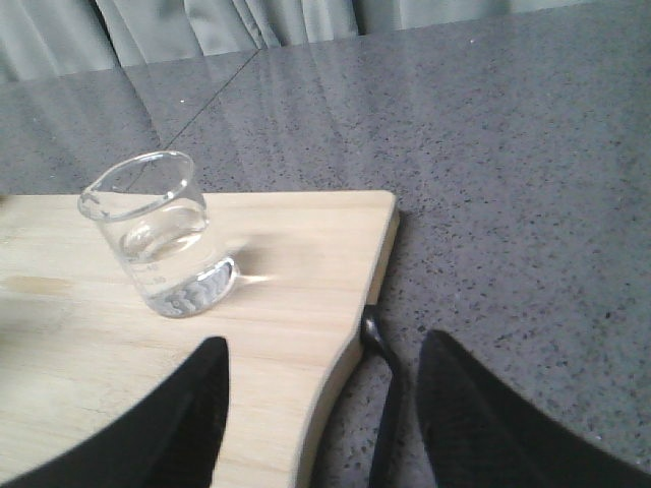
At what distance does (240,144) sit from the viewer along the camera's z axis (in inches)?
15.72

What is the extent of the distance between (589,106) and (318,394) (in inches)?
10.68

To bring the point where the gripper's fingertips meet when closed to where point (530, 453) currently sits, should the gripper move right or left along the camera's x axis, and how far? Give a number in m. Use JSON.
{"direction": "right", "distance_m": 0.027}

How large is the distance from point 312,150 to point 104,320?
7.45 inches

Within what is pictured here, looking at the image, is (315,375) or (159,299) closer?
(315,375)

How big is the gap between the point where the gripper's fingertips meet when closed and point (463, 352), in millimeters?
31

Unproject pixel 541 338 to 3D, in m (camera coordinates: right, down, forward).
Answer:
(0.084, 0.041, 0.197)

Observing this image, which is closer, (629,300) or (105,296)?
(629,300)

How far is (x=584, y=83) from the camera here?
1.168ft

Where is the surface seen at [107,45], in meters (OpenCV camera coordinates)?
(-0.289, -0.245, 0.655)

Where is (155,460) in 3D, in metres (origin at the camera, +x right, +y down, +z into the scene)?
(-0.023, 0.031, 0.068)

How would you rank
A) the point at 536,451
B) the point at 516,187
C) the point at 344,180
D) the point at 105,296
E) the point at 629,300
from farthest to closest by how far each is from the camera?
the point at 344,180 → the point at 516,187 → the point at 105,296 → the point at 629,300 → the point at 536,451

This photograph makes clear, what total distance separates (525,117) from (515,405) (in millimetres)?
293

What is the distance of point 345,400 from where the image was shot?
0.193 metres

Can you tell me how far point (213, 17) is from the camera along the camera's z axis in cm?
58.8

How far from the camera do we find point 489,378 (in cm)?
9.2

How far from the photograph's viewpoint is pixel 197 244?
0.208m

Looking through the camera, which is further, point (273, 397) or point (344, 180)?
point (344, 180)

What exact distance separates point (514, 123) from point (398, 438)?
23.6cm

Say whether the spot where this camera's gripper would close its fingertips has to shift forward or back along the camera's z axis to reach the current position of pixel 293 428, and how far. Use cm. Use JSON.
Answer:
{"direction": "forward", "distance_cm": 5.1}

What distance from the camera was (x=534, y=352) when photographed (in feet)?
0.633

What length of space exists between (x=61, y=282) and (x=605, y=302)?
0.862ft

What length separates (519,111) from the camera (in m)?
0.345

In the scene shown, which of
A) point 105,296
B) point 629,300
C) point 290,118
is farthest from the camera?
point 290,118

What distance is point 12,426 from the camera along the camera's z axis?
7.71 inches

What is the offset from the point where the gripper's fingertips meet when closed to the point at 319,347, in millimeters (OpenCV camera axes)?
(-4, 13, 77)

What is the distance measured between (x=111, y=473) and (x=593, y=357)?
176 mm
